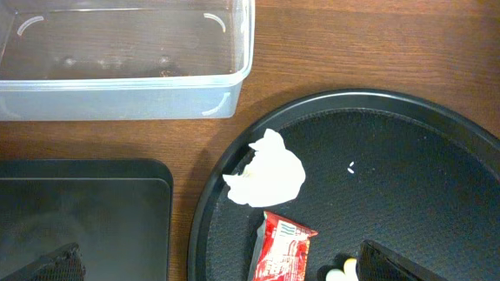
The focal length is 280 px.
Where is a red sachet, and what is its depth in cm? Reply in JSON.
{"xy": [278, 262], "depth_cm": 26.2}
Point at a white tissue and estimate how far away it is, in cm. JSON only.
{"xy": [267, 186], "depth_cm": 26.0}
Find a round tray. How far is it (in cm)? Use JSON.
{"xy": [416, 203], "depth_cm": 29.2}
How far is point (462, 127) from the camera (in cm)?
30.0
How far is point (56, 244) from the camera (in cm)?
28.2
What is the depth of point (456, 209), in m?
0.290
